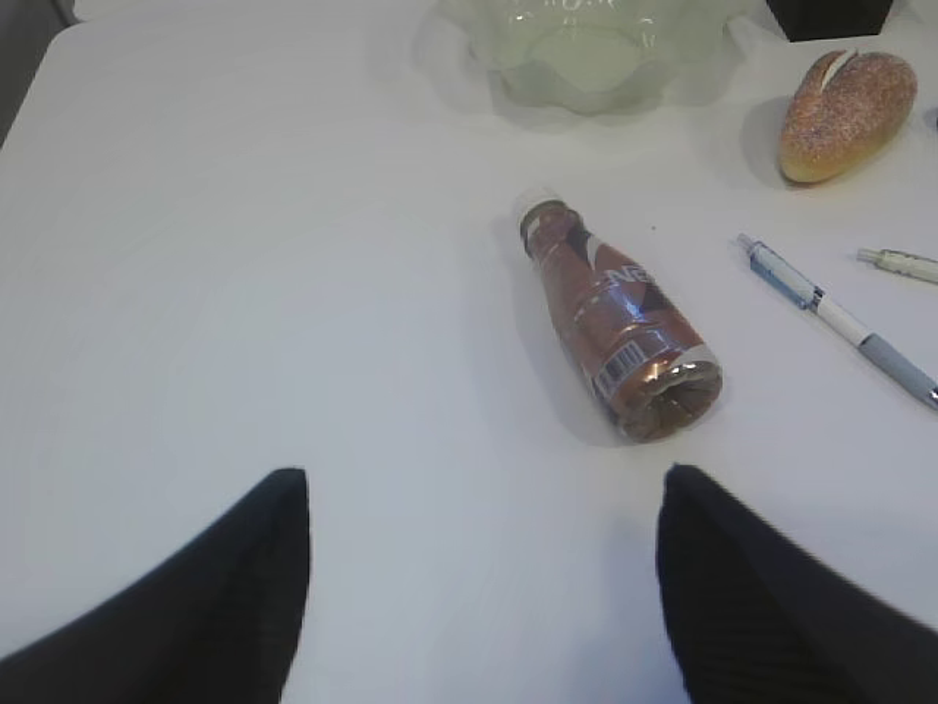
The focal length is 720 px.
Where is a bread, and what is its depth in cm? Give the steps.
Position in the image: (846, 116)
Opposite edges: (805, 185), (882, 51)
Size in pixels = √((882 - 805)² + (185 - 51)²) = 155 px
Physical size ≈ 9.2 cm
Depth = focal length · physical size / size in pixels = 720 · 9.2 / 155 = 42.7 cm
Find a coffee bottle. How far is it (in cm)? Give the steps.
Position in the image: (616, 324)
Opposite edges: (562, 347), (651, 275)
Size in pixels = √((651 - 562)² + (347 - 275)²) = 114 px
Physical size ≈ 5.7 cm
Depth = focal length · physical size / size in pixels = 720 · 5.7 / 114 = 36.0 cm
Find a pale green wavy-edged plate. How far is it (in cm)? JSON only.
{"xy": [586, 60], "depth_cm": 55.4}
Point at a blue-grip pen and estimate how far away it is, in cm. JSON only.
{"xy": [836, 314], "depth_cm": 39.5}
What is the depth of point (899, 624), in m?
0.075
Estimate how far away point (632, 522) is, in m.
0.338
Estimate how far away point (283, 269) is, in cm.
44.8
